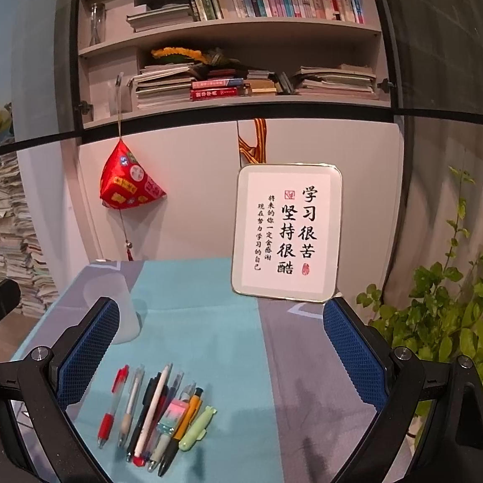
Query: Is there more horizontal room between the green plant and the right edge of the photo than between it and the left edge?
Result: no
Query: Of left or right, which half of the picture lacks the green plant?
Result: left
